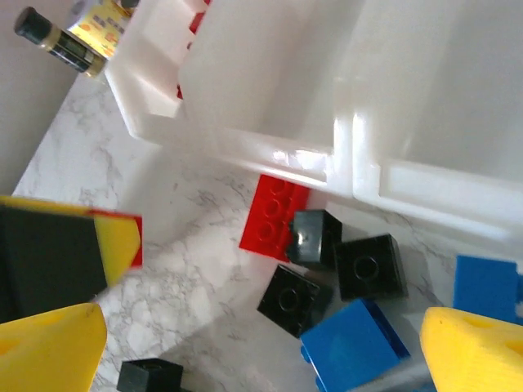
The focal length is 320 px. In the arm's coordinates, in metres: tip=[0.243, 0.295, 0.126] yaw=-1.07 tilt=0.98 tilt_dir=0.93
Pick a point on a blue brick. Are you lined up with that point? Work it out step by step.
Blue brick: at (351, 343)
Where the gripper would land if lowered straight down: (351, 331)
Gap right in the image ≈ -0.001 m
Gap up in the image ≈ -0.005 m
Image right, in the arm's axes = (cos(yaw), sin(yaw)) = (cos(-1.07), sin(-1.07)) = (0.480, -0.877)
Image up, in the arm's axes = (-sin(yaw), cos(yaw)) = (0.877, 0.480)
Move = gap right × image right + gap up × image up = -0.001 × (0.480, -0.877) + (-0.005) × (0.877, 0.480) = (-0.005, -0.002) m
New position = tip + move = (0.243, 0.295) + (-0.005, -0.002) = (0.238, 0.293) m
Length of the move = √((-0.005)² + (-0.002)²) = 0.005 m
Lined up (within 0.02 m)? 0.005 < 0.02, so yes
